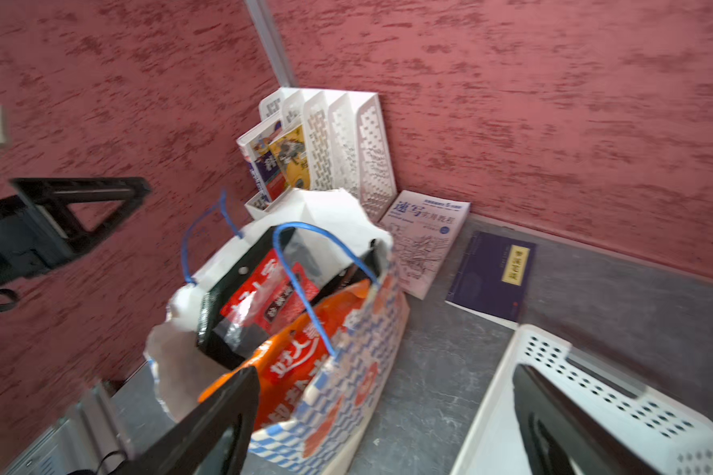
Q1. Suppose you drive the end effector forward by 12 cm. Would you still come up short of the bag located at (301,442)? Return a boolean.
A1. false

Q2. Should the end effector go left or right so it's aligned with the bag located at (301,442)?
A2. left

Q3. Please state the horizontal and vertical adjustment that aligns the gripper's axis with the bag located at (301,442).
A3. left 7.1 cm, down 17.5 cm

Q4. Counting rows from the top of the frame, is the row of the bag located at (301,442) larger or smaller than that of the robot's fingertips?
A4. larger

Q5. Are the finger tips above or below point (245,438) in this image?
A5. above

